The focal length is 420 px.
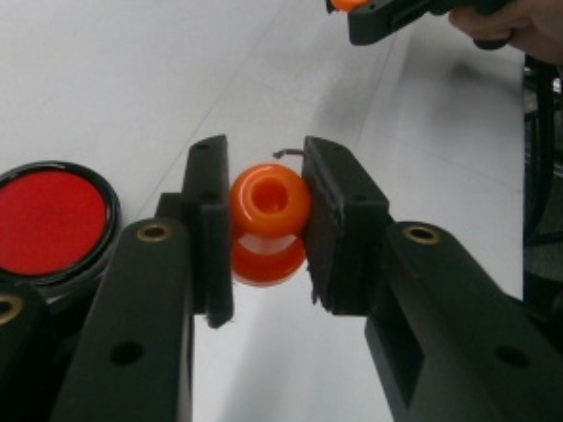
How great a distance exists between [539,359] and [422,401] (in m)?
0.018

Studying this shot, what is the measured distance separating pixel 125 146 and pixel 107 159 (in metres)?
0.013

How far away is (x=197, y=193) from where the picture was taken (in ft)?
0.265

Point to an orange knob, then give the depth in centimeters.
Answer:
(270, 222), 9.9 centimeters

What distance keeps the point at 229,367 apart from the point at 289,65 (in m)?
0.210

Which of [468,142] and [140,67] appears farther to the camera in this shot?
[468,142]

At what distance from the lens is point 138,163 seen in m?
0.221

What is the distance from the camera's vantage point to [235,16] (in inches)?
12.46

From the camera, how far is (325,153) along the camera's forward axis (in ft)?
0.329

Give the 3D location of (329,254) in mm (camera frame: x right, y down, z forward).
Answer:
(10, 9, 87)

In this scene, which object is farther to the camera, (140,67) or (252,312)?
(140,67)

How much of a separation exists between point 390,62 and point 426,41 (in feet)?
0.173

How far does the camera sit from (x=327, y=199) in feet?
0.292

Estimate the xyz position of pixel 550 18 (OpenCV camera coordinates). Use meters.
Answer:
(0.148, -0.107, 0.246)

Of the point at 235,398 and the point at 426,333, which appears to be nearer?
the point at 426,333

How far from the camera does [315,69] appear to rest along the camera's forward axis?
0.987ft

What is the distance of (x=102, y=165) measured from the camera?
0.705ft

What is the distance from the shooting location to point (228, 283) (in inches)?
3.26
